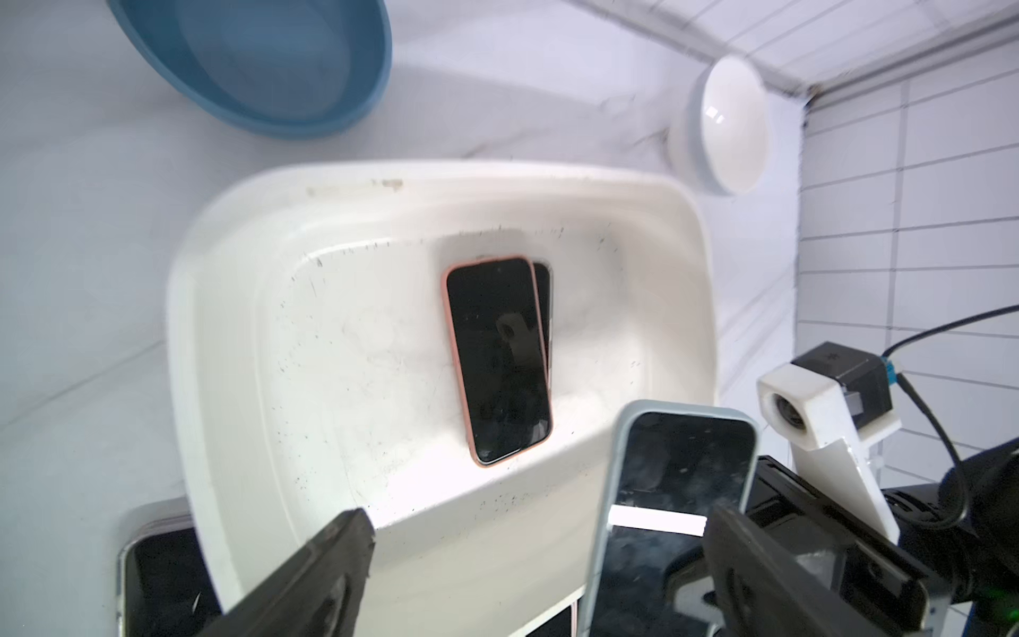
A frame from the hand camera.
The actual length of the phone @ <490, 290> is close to 15 centimeters.
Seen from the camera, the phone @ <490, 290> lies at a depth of 27 centimeters.
